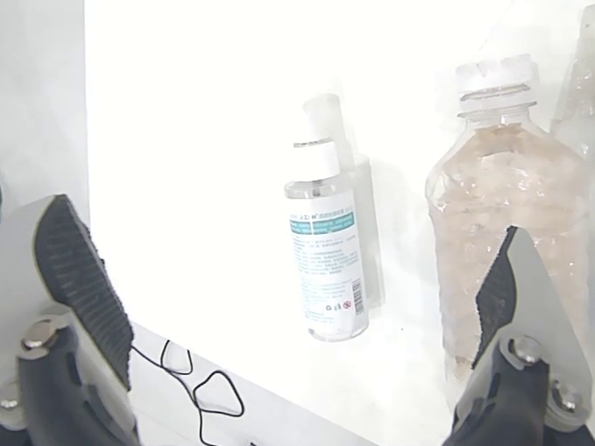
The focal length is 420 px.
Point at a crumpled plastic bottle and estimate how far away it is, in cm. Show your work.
Position in the image: (509, 180)
Edge pixels: (432, 225), (586, 206)
Span in the image = √((586 - 432)² + (225 - 206)²) = 155 px
Actual span ≈ 6.4 cm
Distance = focal length · actual span / span in the image = 420 · 6.4 / 155 = 17.3 cm
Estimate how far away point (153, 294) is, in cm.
35.3
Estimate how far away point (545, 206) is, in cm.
17.4
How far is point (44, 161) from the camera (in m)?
1.303
